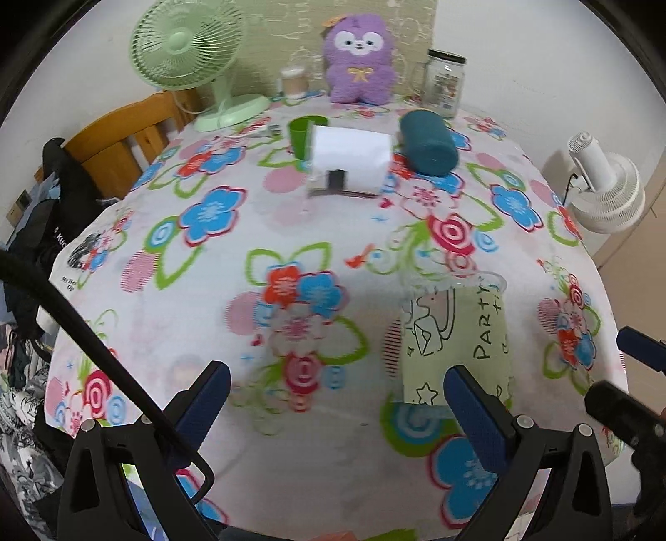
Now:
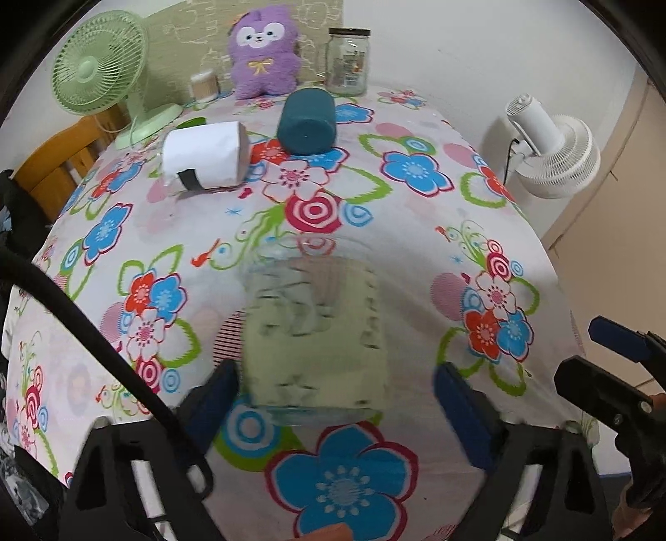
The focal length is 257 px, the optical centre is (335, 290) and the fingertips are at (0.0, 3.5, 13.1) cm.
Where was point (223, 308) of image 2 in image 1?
[390, 311]
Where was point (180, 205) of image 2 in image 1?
[315, 202]
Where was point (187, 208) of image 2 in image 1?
[324, 206]
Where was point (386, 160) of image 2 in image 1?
[493, 192]
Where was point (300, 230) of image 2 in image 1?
[445, 248]
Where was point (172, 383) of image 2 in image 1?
[336, 379]
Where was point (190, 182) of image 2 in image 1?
[335, 182]
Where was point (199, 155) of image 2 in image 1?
[352, 158]
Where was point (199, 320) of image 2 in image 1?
[365, 320]
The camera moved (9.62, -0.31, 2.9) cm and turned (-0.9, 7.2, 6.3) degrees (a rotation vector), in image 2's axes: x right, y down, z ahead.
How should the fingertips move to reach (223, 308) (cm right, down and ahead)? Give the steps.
Same point in image 1: (390, 311)
Lens distortion: small
Corrected for the turn = (390, 311) rotated by (0.9, -7.2, -6.3) degrees = (359, 302)
Disparity in x = 359 − 223 = 136 px
Pixels from centre = 359 − 335 = 24 px
Depth = (focal length × move right − pixels from centre × move ahead) / disparity = (257 × 9.62 − 24 × 2.9) / 136 = (2472.34 − 69.6) / 136 = 2402.74 / 136 = 17.7 cm
Right of the camera ≈ -8.3 cm
Down from the camera ≈ 1.3 cm
Offset = (right, down, depth) − fingertips = (-8.3, 1.3, 17.7) − (0.0, 3.5, 13.1) = (-8.3, -2.2, 4.6) cm
Between the fingers? no
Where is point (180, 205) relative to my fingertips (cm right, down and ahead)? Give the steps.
Same point in image 1: (315, 202)
Lens distortion: too large to triangulate
Depth by eye ≈ 21.9 cm
Right of the camera ≈ -16.0 cm
Down from the camera ≈ -8.8 cm
Offset = (right, down, depth) − fingertips = (-16.0, -8.8, 21.9) − (0.0, 3.5, 13.1) = (-16.0, -12.3, 8.8) cm
Between the fingers? no
